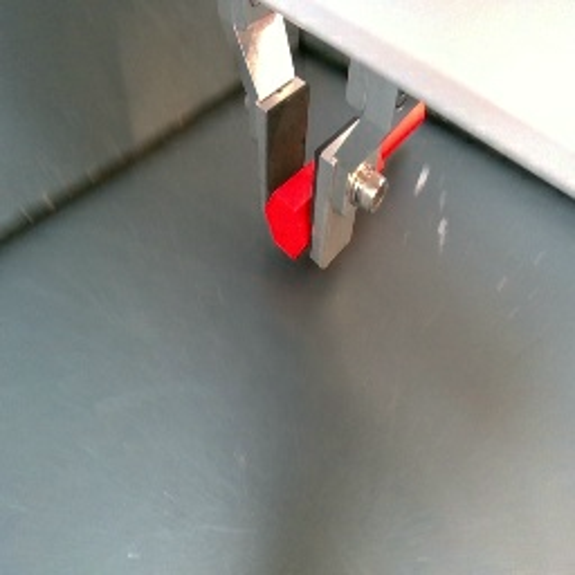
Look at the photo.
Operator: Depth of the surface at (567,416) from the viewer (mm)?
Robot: 124 mm.
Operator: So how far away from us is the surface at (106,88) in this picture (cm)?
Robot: 17.5 cm.
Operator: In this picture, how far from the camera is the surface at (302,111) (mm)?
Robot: 145 mm.
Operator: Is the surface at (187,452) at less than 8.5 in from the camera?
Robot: Yep.
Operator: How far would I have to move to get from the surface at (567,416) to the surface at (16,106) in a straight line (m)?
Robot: 0.240 m.
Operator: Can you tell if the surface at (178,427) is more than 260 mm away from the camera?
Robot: Nope.
